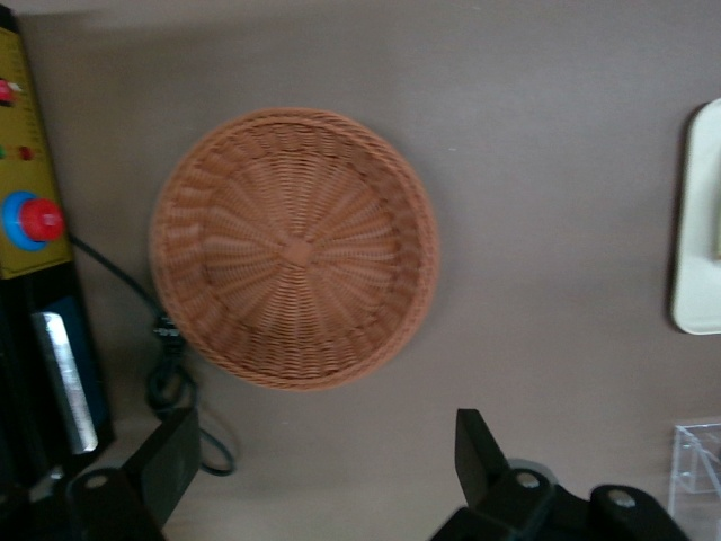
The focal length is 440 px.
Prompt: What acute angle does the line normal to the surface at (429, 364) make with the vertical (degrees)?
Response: 0 degrees.

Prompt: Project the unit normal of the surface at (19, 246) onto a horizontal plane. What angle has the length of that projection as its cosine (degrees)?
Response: 0 degrees.

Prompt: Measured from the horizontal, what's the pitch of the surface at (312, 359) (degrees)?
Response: 51 degrees.

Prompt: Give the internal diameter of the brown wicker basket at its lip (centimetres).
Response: 27.4 centimetres.

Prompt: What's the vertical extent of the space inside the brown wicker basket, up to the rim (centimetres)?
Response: 4.2 centimetres.

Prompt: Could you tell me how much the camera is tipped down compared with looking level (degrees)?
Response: 78 degrees.

